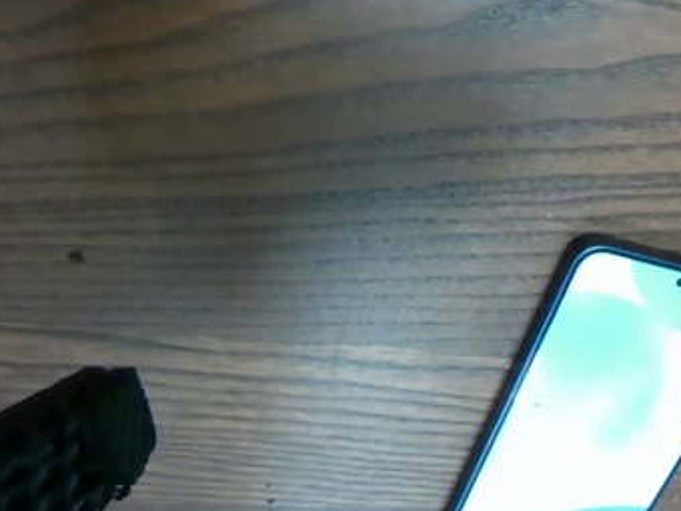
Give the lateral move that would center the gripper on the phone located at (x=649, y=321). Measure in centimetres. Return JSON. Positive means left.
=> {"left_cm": -6.9}
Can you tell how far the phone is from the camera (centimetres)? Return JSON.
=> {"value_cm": 21.2}
